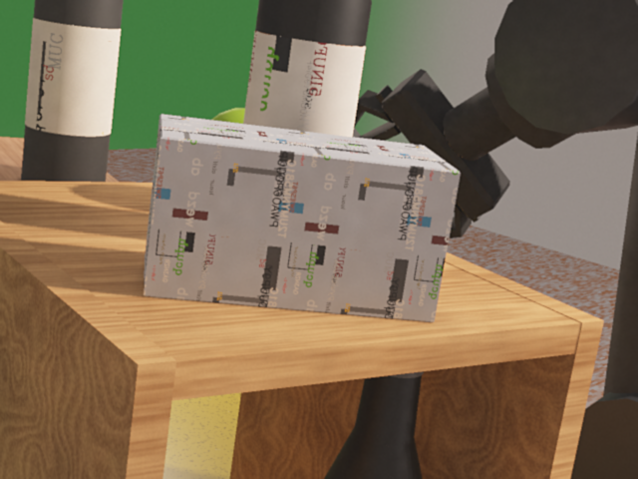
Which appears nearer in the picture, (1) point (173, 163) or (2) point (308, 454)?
(1) point (173, 163)

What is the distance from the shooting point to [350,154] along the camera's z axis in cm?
49.2

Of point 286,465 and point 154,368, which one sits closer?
point 154,368

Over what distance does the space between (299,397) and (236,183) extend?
0.306 meters

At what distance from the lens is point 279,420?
0.771m

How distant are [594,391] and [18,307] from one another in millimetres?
3096

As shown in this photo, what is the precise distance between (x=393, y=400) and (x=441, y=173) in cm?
13.0

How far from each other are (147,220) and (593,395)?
2944mm

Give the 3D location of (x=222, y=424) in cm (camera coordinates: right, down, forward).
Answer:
(-9.1, 17.4, 102.3)

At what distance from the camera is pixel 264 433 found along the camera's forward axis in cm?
78.8

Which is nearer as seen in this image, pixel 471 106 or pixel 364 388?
pixel 364 388

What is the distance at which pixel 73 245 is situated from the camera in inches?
21.53

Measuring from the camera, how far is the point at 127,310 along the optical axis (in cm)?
46.1

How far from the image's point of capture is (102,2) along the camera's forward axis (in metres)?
0.739

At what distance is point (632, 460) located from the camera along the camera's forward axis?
77.5cm

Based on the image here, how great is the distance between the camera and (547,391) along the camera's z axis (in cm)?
56.1

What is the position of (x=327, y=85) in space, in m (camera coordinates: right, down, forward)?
(0.004, -0.080, 0.565)
